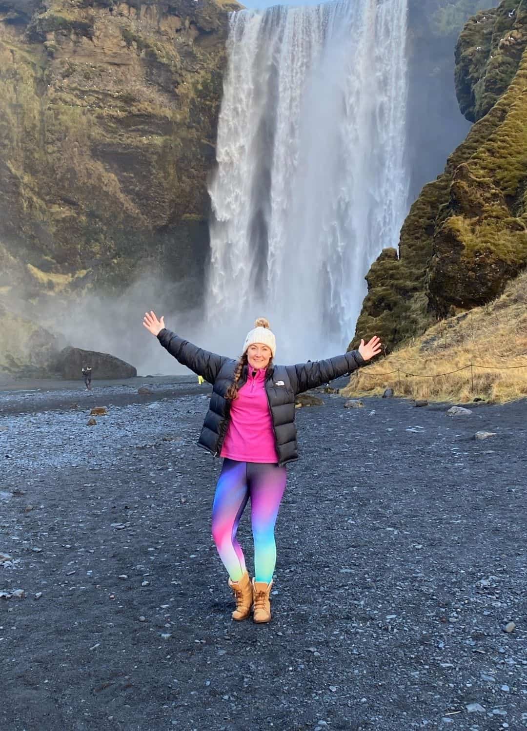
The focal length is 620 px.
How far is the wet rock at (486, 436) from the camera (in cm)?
1062.5
